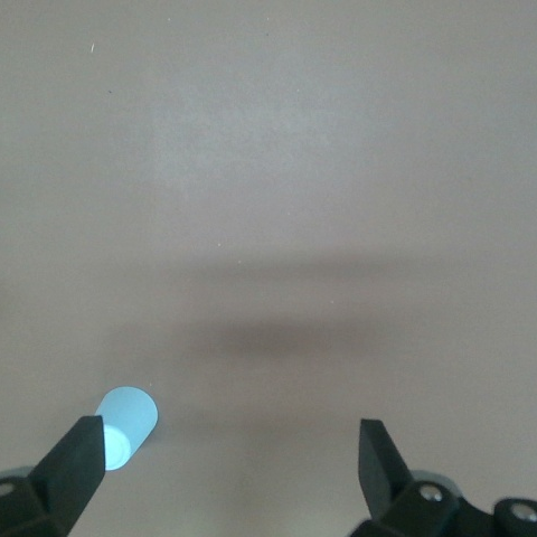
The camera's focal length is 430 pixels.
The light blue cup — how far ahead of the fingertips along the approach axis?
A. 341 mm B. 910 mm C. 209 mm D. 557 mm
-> A
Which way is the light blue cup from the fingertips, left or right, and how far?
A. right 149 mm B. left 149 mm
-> B
